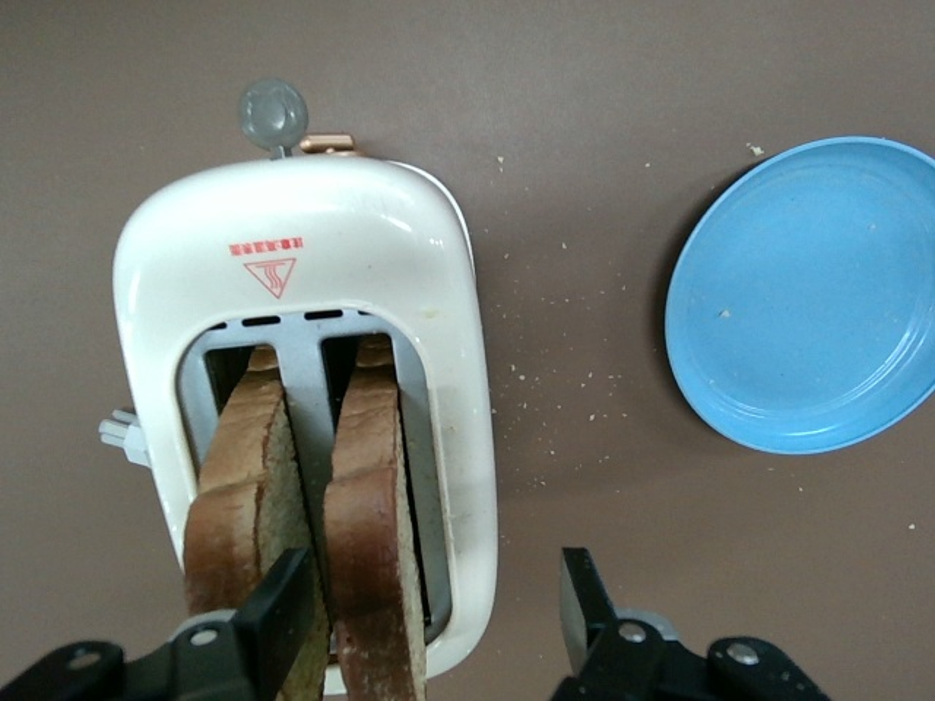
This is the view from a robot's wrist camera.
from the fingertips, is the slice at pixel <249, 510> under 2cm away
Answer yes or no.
no
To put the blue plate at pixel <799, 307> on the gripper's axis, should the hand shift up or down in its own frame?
Go up.
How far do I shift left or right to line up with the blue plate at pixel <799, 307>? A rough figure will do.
22cm right, approximately.
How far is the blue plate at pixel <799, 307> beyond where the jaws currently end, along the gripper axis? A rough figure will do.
Close to 21cm.
